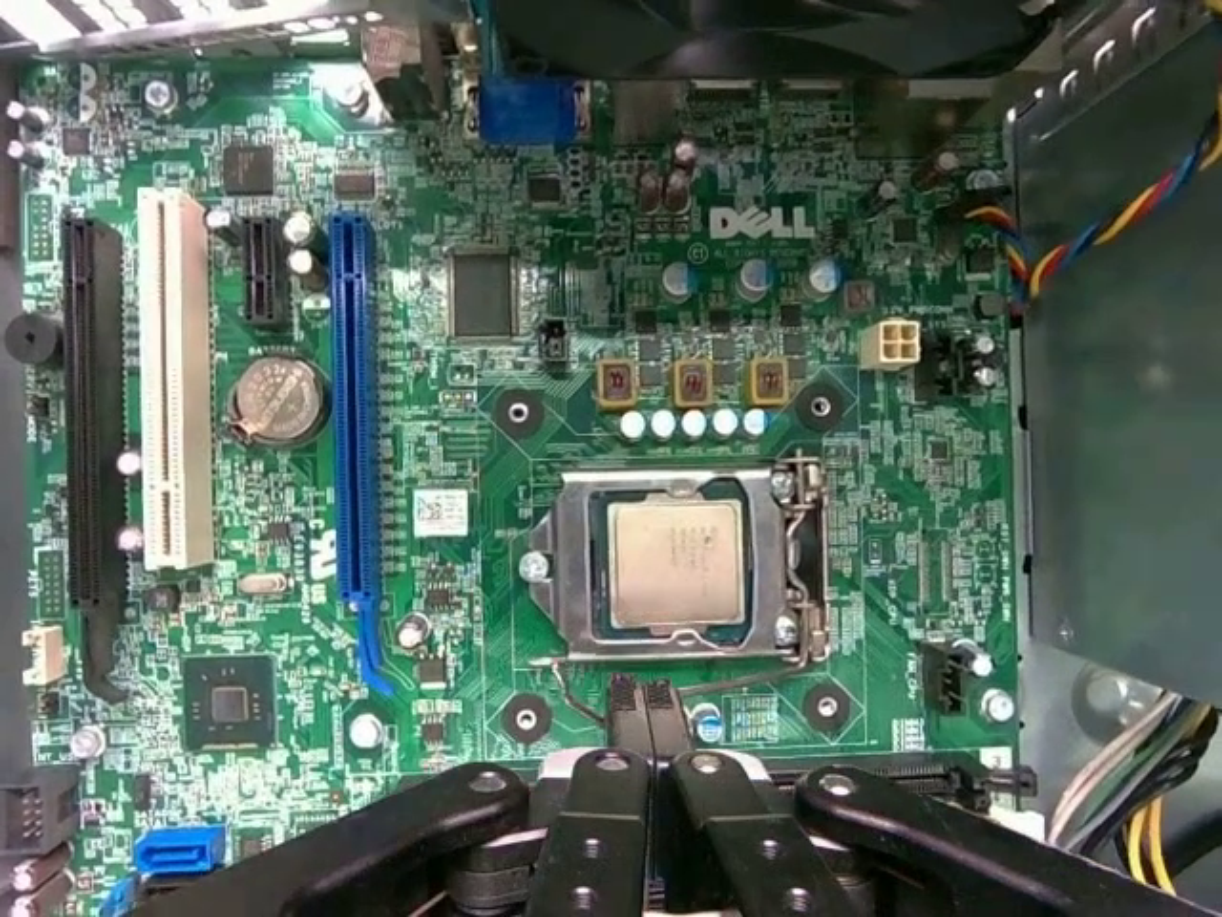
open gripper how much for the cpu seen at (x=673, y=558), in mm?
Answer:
32mm.
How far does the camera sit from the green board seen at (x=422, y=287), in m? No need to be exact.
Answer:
0.19m.
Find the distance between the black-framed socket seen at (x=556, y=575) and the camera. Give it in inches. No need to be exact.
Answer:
7in.
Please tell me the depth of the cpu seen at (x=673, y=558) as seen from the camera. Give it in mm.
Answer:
182mm.
